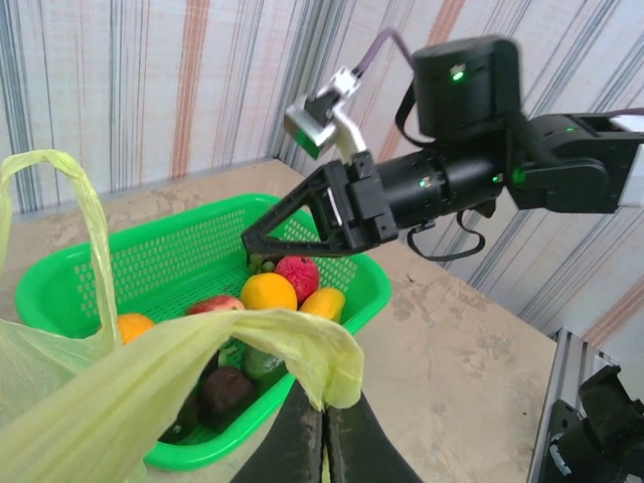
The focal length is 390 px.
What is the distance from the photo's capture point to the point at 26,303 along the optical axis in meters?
0.342

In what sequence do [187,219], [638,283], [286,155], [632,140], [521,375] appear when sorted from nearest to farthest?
[632,140], [187,219], [521,375], [638,283], [286,155]

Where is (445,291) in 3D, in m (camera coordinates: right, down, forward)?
(0.236, 0.097, 0.725)

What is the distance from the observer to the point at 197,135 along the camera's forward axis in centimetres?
77.2

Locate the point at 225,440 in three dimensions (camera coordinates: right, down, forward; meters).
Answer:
(-0.071, 0.155, 0.300)

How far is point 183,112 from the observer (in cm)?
71.5

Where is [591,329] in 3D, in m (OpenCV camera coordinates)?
(0.508, 0.168, 0.721)

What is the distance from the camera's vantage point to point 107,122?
2.002 feet

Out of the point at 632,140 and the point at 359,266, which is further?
the point at 359,266

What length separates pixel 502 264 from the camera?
77.8 cm

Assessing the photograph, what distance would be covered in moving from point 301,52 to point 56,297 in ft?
2.302

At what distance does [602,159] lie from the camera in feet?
0.846

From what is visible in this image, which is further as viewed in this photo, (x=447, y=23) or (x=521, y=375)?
(x=447, y=23)

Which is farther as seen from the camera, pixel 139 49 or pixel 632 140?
pixel 139 49

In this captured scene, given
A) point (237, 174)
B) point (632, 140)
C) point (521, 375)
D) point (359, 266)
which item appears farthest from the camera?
point (237, 174)

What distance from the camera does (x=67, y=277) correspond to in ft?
1.299

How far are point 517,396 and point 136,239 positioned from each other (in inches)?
22.08

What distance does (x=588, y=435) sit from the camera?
0.460 m

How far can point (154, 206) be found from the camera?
660 mm

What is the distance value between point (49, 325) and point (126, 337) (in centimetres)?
6.4

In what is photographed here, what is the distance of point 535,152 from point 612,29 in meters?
0.503

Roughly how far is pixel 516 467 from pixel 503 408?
0.084 metres

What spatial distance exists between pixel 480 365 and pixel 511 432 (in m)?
0.103
